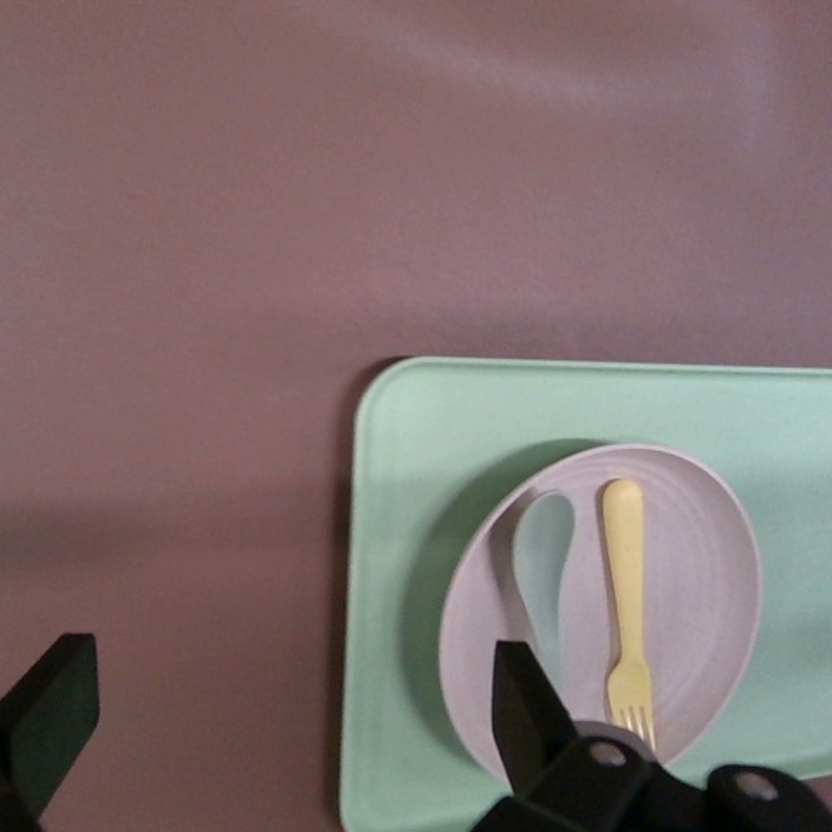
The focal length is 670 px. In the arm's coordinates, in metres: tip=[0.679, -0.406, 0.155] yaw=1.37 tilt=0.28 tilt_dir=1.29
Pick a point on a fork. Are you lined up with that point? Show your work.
Fork: pixel (623, 510)
Going straight down, the gripper lands at: (224, 522)
Error right in the picture ~ 0.206 m
Error up in the picture ~ -0.008 m
Picture right, in the arm's axes = (cos(yaw), sin(yaw)) = (cos(1.37), sin(1.37)) = (0.199, 0.980)
Picture up, in the arm's axes = (-sin(yaw), cos(yaw)) = (-0.980, 0.199)
Move = error right * picture right + error up * picture up = 0.206 * (0.199, 0.980) + (-0.008) * (-0.980, 0.199) = (0.049, 0.200) m
Target = tip + move = (0.679, -0.406) + (0.049, 0.200) = (0.728, -0.206) m
Distance to move = sqrt(0.049**2 + 0.200**2) = 0.206 m
Lined up (within 0.02 m)? 0.206 >= 0.02, so no
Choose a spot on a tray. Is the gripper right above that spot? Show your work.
Tray: pixel (455, 432)
Going straight down, the gripper lands at: (224, 522)
Error right in the picture ~ 0.115 m
Error up in the picture ~ 0.038 m
Picture right, in the arm's axes = (cos(yaw), sin(yaw)) = (cos(1.37), sin(1.37)) = (0.199, 0.980)
Picture up, in the arm's axes = (-sin(yaw), cos(yaw)) = (-0.980, 0.199)
Move = error right * picture right + error up * picture up = 0.115 * (0.199, 0.980) + 0.038 * (-0.980, 0.199) = (-0.014, 0.120) m
Target = tip + move = (0.679, -0.406) + (-0.014, 0.120) = (0.665, -0.286) m
Distance to move = sqrt((-0.014)**2 + 0.120**2) = 0.121 m
Lined up (within 0.02 m)? 0.121 >= 0.02, so no
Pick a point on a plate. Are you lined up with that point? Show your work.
Plate: pixel (701, 545)
Going straight down, the gripper lands at: (224, 522)
Error right in the picture ~ 0.264 m
Error up in the picture ~ -0.035 m
Picture right, in the arm's axes = (cos(yaw), sin(yaw)) = (cos(1.37), sin(1.37)) = (0.199, 0.980)
Picture up, in the arm's axes = (-sin(yaw), cos(yaw)) = (-0.980, 0.199)
Move = error right * picture right + error up * picture up = 0.264 * (0.199, 0.980) + (-0.035) * (-0.980, 0.199) = (0.087, 0.252) m
Target = tip + move = (0.679, -0.406) + (0.087, 0.252) = (0.766, -0.154) m
Distance to move = sqrt(0.087**2 + 0.252**2) = 0.267 m
Lined up (within 0.02 m)? 0.267 >= 0.02, so no
